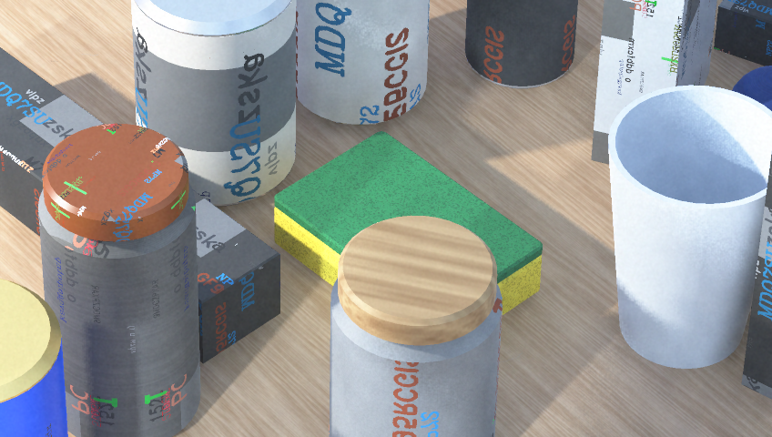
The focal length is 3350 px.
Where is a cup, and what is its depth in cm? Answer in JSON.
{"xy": [684, 244], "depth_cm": 141.4}
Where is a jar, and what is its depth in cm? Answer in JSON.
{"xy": [415, 332], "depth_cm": 134.8}
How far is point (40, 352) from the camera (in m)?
1.32
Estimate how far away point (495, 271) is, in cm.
136.8
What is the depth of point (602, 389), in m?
1.47
